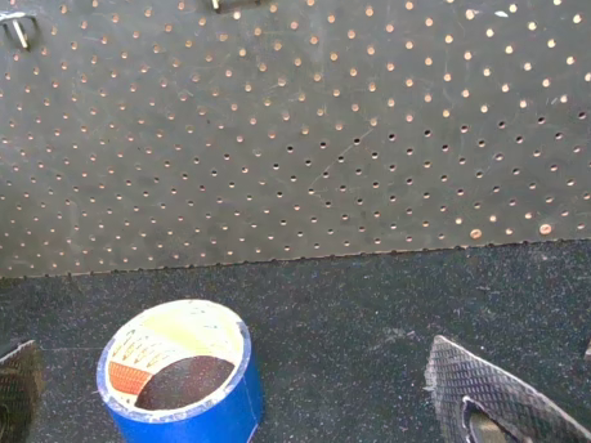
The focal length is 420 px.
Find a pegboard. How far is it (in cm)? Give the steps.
Pixel: (356, 116)
Endpoints: (236, 4), (236, 262)
Size in pixels = 262 − 4 = 258 px
Real size ≈ 21.1 cm
Depth = focal length × real size ÷ size in pixels = 420 × 21.1 ÷ 258 = 34.3 cm
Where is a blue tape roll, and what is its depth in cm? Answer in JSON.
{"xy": [220, 419], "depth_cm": 21.4}
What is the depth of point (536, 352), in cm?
25.6
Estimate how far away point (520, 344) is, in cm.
26.2
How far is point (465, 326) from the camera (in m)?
0.282
